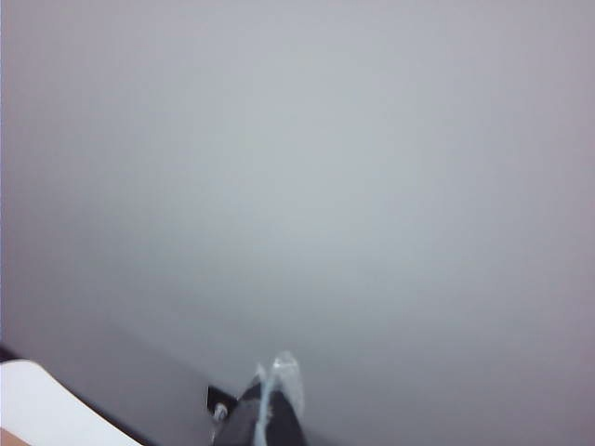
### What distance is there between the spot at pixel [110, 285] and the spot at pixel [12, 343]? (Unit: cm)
Approx. 65.6 centimetres

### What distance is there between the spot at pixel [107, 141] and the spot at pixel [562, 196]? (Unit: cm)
Approx. 85.9 centimetres

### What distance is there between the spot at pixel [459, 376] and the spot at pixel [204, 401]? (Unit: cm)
Approx. 63.8 centimetres

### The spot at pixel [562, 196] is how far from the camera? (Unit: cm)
Approx. 57.9 centimetres

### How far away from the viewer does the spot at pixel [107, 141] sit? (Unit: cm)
Approx. 91.8 centimetres

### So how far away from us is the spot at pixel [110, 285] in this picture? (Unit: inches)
Approx. 42.6 inches

